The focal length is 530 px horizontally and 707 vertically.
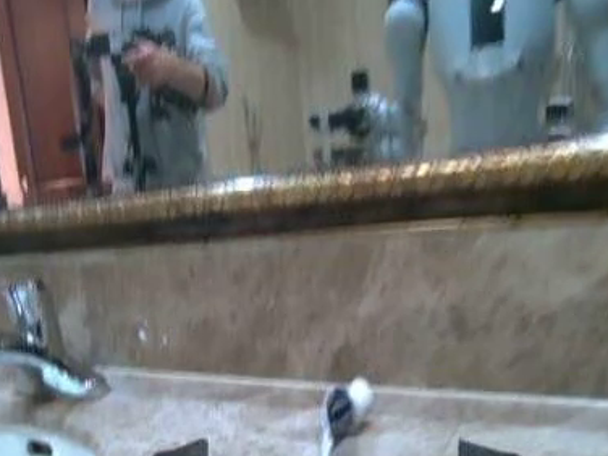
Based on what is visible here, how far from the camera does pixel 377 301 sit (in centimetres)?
38.5

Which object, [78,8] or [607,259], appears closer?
[607,259]

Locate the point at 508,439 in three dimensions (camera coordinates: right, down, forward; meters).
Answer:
(0.131, 0.101, 0.326)

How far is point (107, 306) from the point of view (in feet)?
1.716

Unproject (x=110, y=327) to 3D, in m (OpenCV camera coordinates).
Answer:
(-0.194, 0.076, 0.524)

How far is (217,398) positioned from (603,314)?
292 mm

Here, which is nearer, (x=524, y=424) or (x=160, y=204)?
(x=524, y=424)

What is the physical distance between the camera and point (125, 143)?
1150mm

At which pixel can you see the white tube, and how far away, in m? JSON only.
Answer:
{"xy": [340, 414], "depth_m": 0.358}

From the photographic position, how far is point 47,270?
0.564m

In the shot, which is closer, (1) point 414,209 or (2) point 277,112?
(1) point 414,209

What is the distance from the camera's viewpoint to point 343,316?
0.399 meters

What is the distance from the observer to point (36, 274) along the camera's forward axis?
573 millimetres

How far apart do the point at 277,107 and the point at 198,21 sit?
0.508 m

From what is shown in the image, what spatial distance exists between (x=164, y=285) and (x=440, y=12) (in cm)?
57.3

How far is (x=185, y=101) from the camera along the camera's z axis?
45.24 inches

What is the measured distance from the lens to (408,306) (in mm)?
373

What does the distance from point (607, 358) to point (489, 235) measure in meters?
0.088
